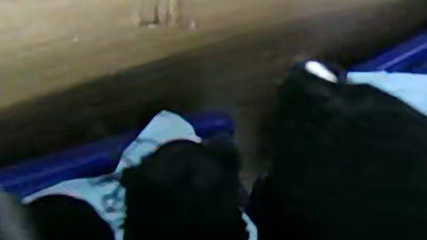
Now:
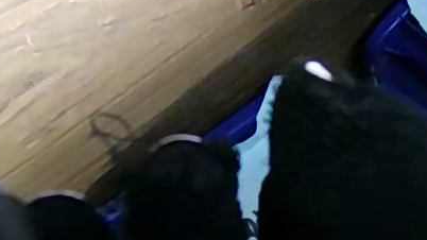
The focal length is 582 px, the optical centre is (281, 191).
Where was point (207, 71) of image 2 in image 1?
[74, 81]
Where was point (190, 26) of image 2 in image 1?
[58, 22]
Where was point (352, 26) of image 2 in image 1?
[278, 82]
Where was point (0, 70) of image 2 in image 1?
out of view
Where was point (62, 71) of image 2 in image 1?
out of view
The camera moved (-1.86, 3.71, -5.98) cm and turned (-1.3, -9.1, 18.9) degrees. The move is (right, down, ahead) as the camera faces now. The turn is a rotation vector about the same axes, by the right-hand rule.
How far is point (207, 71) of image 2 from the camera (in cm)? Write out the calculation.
In image 1: (74, 81)
Lens distortion: small
With the camera's turn undone = (74, 81) rotated by (1.3, 9.1, -18.9) degrees = (146, 128)
Shift in x = 146 - 207 = -61 px
Pixels from centre = 146 - 281 = -135 px
Depth = (focal length * move right - pixels from centre * move ahead) / shift = (582 * (-1.86) - (-135) * (-5.98)) / (-61) = (-1082.52 - 807.3) / (-61) = -1889.82 / (-61) = 31.0 cm
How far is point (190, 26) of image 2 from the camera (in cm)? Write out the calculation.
In image 1: (58, 22)
Lens distortion: small
With the camera's turn undone = (58, 22) rotated by (1.3, 9.1, -18.9) degrees = (114, 80)
Shift in x = 114 - 190 = -76 px
Pixels from centre = 114 - 281 = -167 px
Depth = (focal length * move right - pixels from centre * move ahead) / shift = (582 * (-1.86) - (-167) * (-5.98)) / (-76) = (-1082.52 - 998.66) / (-76) = -2081.18 / (-76) = 27.4 cm
